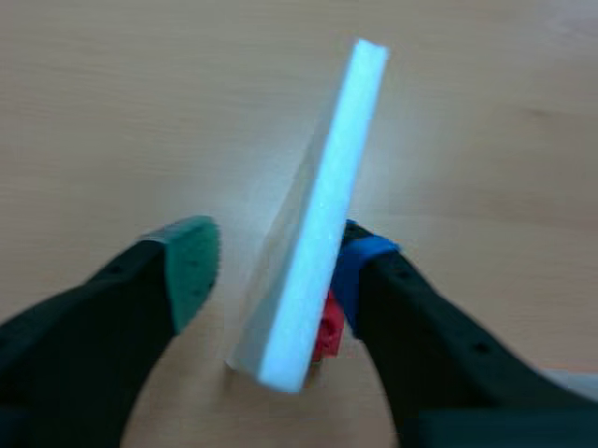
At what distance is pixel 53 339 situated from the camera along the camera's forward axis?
0.06 m

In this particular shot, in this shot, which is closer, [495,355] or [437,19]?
[495,355]

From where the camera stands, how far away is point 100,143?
0.550ft

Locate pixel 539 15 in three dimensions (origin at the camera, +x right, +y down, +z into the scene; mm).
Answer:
(168, -148, 257)

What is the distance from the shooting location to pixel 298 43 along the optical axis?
0.21 meters

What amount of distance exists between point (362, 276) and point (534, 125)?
188 mm

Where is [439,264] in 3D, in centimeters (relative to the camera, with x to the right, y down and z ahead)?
(6.5, 2.1, 17.5)

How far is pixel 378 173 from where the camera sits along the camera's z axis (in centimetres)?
18.7

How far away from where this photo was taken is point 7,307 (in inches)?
5.43

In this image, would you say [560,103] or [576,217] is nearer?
[576,217]

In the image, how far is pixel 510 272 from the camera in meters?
0.18

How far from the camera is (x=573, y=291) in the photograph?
0.596ft

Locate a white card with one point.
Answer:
(336, 168)

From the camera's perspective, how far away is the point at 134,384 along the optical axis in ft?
0.28

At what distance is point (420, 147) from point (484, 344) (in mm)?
152

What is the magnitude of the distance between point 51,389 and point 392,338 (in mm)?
67

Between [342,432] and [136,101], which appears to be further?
[136,101]

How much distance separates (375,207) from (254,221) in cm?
5.9
